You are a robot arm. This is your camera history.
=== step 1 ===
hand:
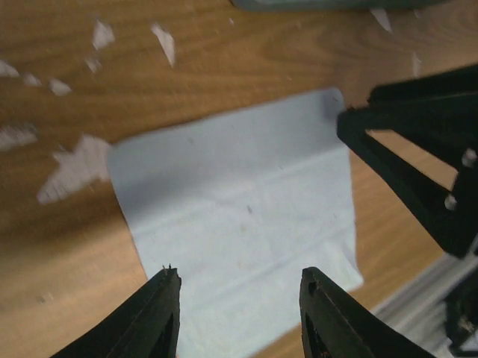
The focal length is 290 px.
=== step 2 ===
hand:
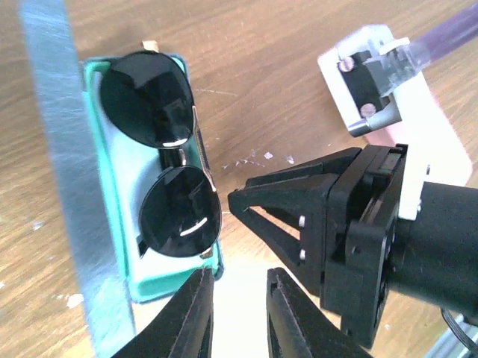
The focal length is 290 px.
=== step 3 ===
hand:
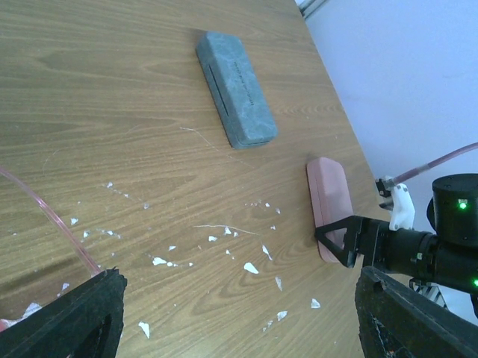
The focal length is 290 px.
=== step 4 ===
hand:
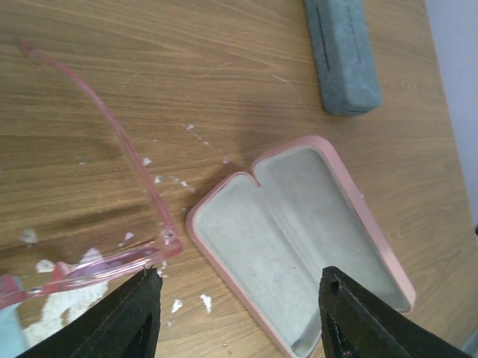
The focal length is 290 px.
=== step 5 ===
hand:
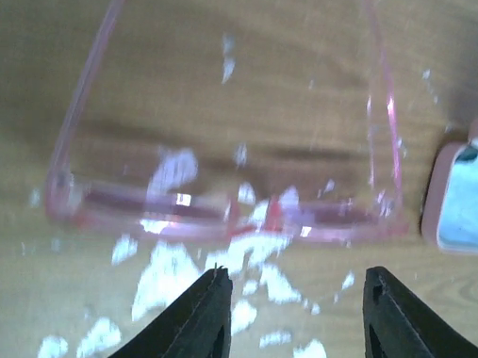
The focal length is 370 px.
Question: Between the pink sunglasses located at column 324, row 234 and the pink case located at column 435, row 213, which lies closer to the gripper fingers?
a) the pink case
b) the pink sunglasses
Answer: b)

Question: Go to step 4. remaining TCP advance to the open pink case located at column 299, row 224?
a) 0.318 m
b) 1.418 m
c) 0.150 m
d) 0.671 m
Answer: c)

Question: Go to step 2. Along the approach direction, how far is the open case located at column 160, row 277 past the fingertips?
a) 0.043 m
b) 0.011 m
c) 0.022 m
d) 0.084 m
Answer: d)

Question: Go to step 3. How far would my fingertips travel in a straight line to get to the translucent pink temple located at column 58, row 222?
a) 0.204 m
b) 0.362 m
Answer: a)

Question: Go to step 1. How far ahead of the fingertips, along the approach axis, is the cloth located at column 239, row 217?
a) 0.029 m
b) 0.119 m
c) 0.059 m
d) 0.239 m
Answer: c)

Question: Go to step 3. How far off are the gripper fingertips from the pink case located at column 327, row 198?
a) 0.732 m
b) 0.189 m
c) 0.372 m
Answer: c)

